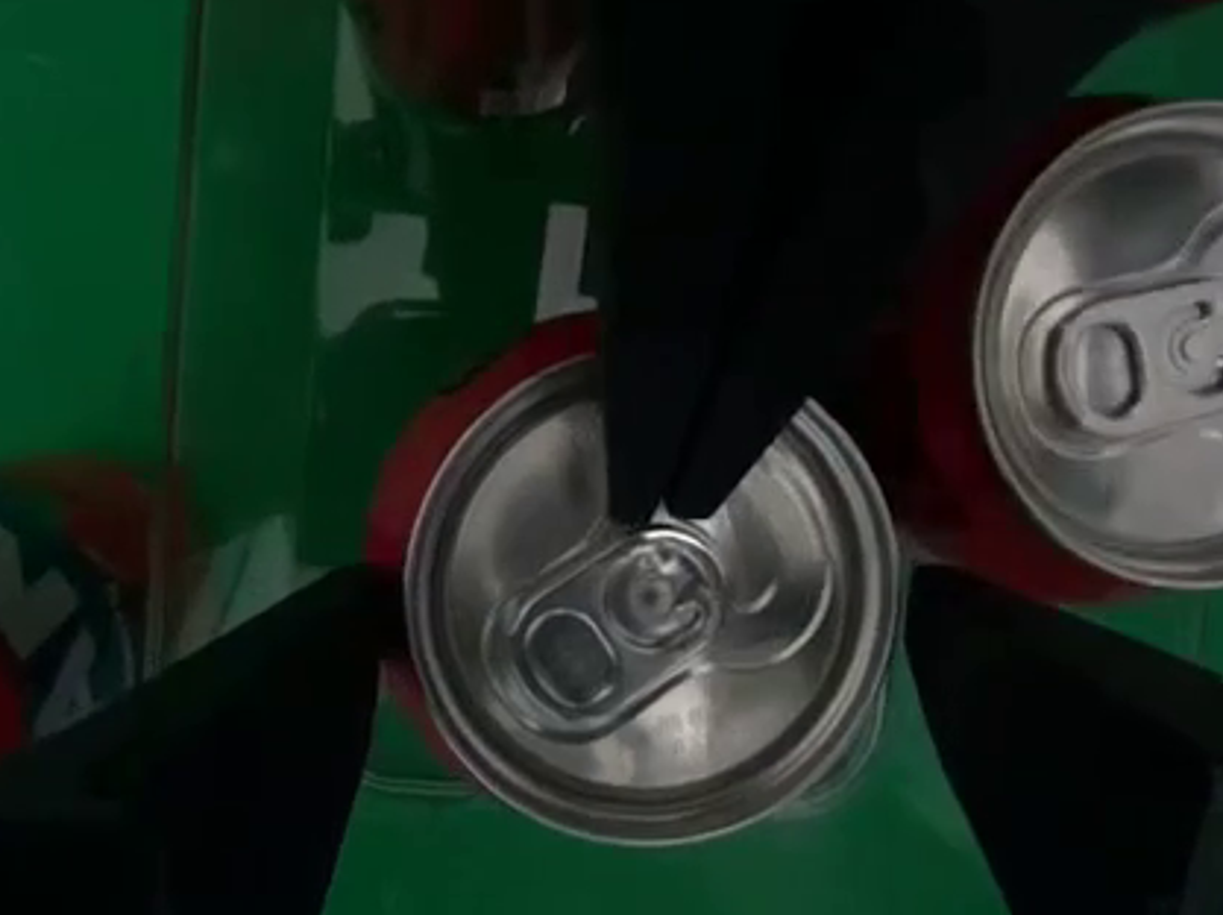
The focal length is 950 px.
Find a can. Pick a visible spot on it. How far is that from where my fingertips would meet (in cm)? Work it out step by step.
Where the fingertips would meet: at (637, 611), depth ≈ 11.0 cm
Can: at (649, 661), depth ≈ 9.8 cm
Forward = object depth - fingertip depth = 9.8 - 11.0 = -1.2 cm
Right of the fingertips ≈ 0.0 cm
Down from the fingertips ≈ 0.3 cm
Distance = √(forward² + right² + down²) = √((-1.2)² + 0.0² + 0.3²) = 1.2 cm
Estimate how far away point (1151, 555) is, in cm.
10.1
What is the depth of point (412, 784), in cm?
22.9
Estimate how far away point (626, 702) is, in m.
0.10
